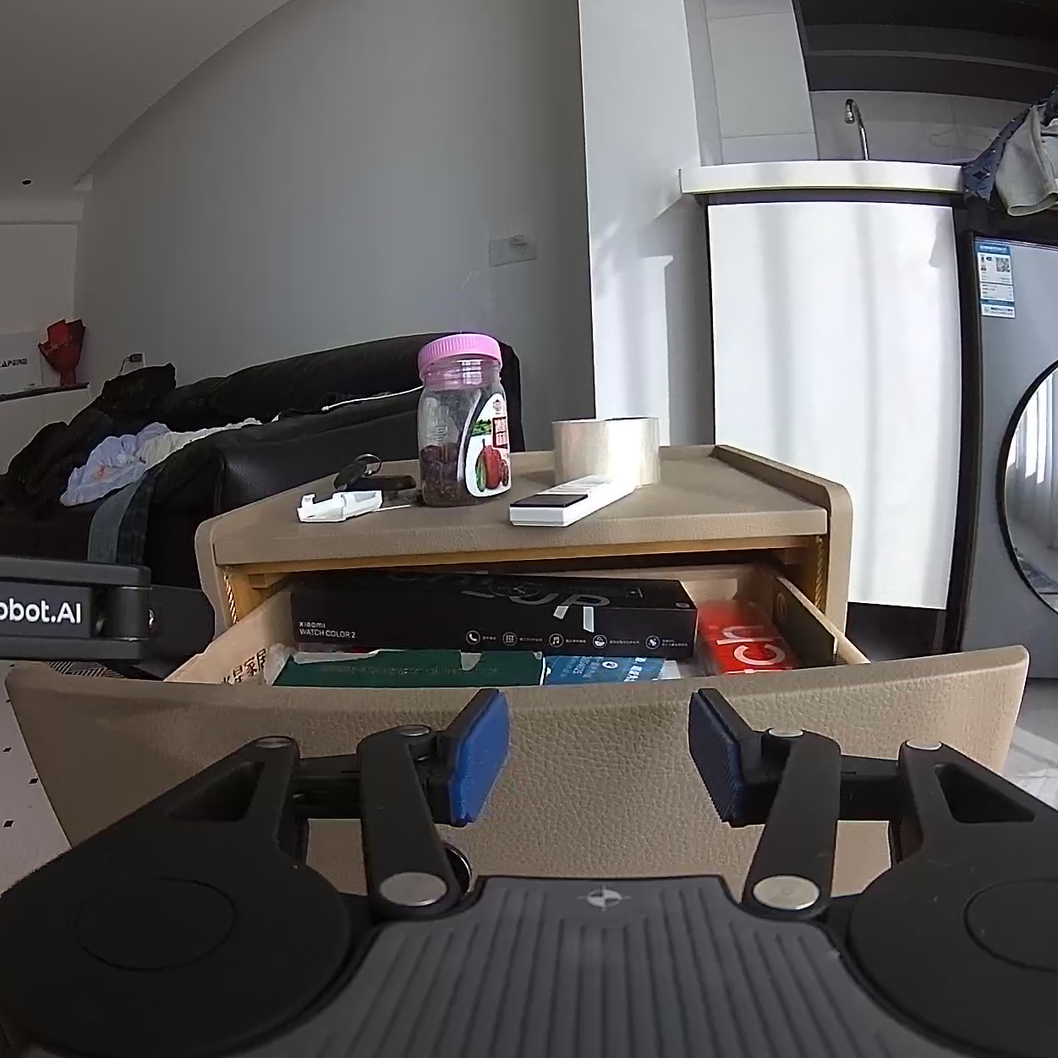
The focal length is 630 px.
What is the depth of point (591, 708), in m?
0.166
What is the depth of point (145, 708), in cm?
16.9
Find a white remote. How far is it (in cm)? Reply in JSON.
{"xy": [561, 506], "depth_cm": 35.4}
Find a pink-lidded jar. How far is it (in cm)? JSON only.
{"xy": [462, 410], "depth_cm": 42.9}
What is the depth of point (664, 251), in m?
1.161
